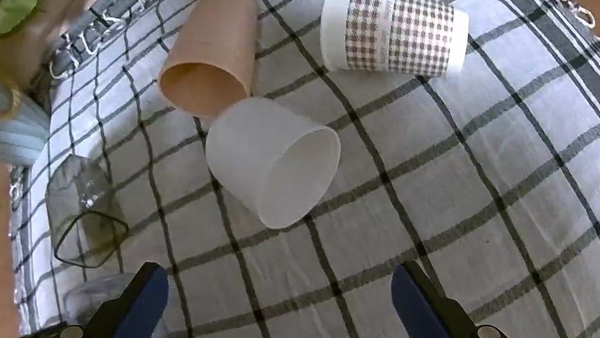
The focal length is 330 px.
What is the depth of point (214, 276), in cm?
23.1
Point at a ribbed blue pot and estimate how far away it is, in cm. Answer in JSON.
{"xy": [14, 139], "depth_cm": 36.3}
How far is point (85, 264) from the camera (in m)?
0.289
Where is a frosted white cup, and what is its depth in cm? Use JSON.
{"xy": [275, 159], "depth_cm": 16.8}
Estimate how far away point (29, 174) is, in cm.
40.5
